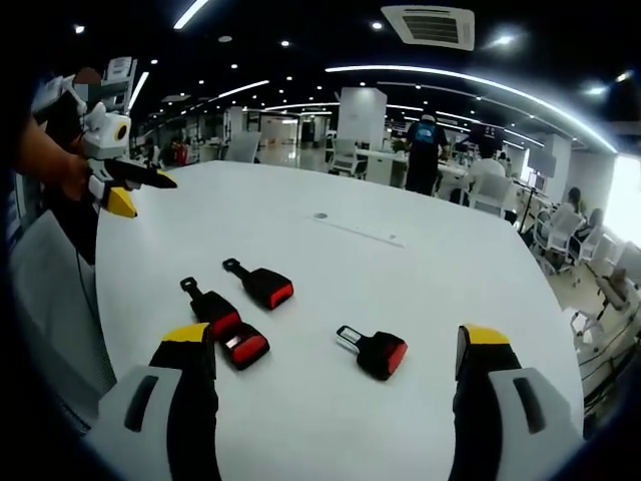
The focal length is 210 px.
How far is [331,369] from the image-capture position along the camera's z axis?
0.22 meters

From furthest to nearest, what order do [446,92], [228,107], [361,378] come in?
[228,107] → [446,92] → [361,378]

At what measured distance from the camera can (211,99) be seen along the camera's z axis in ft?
16.28

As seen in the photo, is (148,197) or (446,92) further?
(446,92)

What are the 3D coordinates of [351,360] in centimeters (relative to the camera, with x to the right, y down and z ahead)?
(2.9, 15.4, 22.9)

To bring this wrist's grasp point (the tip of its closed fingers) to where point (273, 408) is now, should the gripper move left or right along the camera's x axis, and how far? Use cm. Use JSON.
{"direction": "left", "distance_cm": 6.0}

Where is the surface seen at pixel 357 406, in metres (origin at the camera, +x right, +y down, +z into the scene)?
(0.031, 0.183, 0.172)

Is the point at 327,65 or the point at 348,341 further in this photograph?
the point at 327,65

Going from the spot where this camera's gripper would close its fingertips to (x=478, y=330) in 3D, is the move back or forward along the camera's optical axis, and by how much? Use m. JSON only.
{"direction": "back", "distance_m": 0.044}

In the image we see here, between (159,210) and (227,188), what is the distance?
35.2cm

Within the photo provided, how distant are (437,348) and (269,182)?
3.279 feet

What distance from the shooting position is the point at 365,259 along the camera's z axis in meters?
0.45

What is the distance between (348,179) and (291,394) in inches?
46.64

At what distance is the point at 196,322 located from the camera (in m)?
0.25

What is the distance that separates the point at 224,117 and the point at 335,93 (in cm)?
349.4

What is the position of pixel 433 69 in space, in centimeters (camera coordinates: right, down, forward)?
(239.4, -377.4, 324.2)

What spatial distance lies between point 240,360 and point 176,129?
23.333 feet

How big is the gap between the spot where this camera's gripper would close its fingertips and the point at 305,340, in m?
0.15

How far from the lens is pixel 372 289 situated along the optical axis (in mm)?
358

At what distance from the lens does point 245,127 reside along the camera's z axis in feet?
18.72

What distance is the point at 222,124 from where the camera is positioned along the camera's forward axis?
5.42 m

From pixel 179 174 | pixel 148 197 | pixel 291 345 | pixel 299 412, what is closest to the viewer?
pixel 299 412

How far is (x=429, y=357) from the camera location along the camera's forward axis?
0.23m

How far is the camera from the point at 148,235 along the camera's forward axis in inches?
17.75

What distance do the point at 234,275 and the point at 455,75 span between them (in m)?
5.63

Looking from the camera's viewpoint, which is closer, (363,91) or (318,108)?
(363,91)

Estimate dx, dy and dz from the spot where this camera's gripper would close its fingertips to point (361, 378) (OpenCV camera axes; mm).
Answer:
(35, 105, 80)
